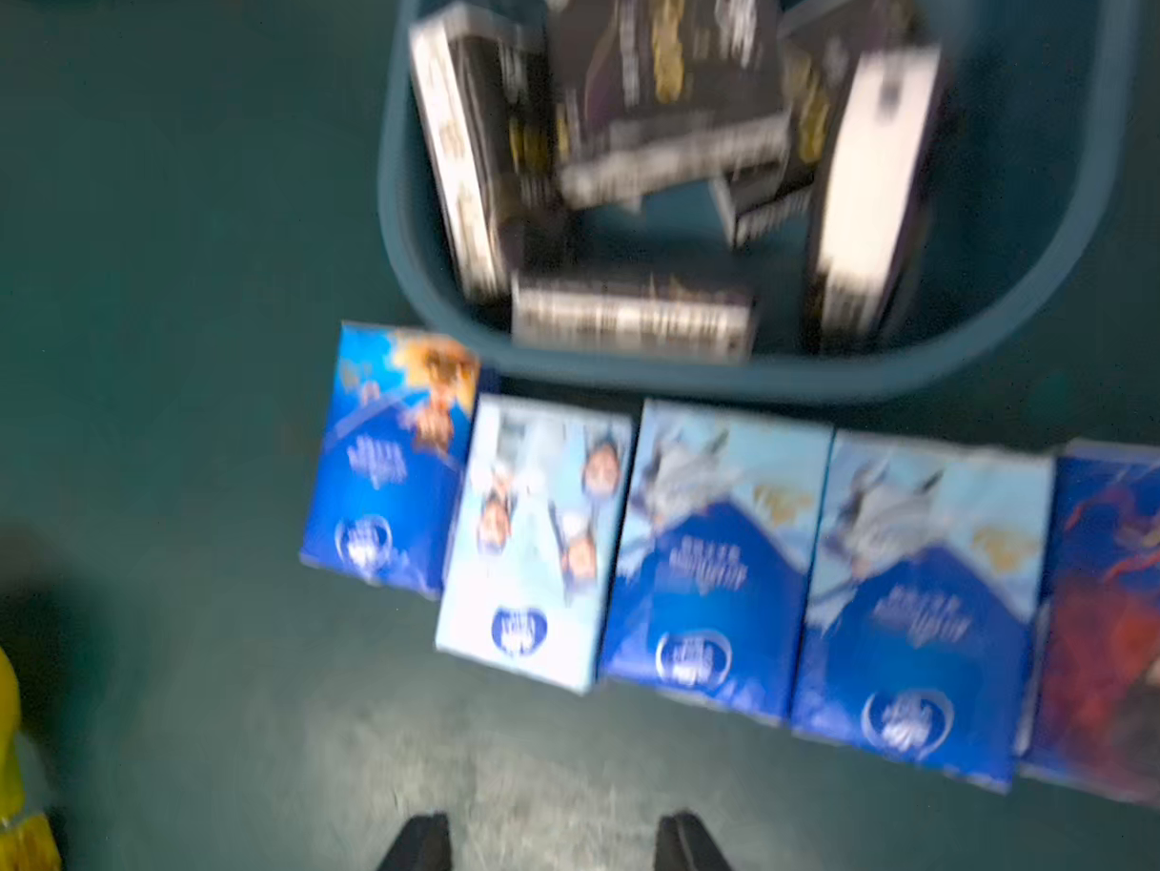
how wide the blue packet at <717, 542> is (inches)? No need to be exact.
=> 2 in
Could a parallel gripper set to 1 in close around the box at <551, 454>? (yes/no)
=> No
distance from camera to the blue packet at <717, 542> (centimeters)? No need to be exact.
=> 17 cm
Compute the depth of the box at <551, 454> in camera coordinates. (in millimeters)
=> 186 mm
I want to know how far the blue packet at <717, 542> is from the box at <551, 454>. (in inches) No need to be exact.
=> 2 in
